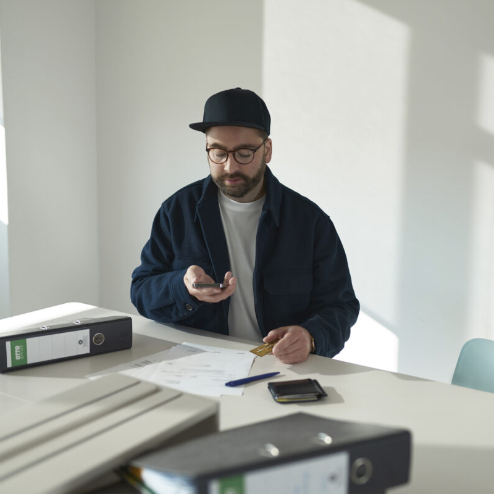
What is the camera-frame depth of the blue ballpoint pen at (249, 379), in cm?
157.5
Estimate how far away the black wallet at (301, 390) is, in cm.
150.7
